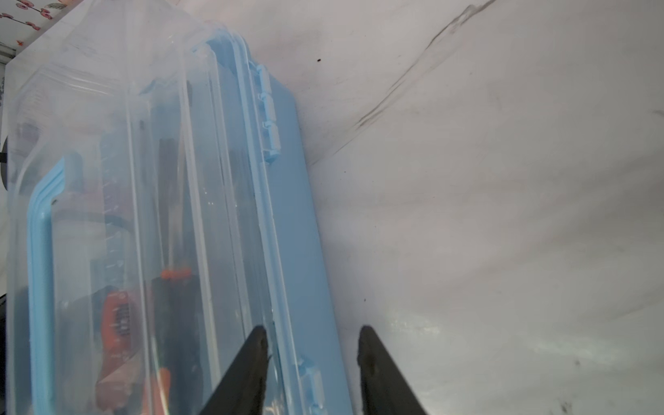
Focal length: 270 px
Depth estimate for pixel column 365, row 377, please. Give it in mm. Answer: 87 mm
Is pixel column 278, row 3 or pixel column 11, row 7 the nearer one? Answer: pixel column 278, row 3
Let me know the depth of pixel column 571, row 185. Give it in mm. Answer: 150 mm
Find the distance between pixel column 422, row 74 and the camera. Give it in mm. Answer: 177 mm
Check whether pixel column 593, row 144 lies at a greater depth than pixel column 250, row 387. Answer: yes
